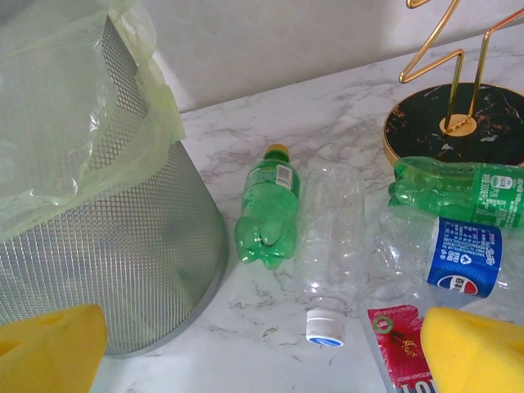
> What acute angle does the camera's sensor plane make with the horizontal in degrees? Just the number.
42
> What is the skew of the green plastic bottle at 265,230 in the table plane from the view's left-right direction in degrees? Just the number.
83
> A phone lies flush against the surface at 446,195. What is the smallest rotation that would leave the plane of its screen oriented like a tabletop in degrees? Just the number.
35
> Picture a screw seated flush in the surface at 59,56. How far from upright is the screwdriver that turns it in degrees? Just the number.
77
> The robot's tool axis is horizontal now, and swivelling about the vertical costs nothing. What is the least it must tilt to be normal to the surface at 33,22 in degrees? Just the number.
55
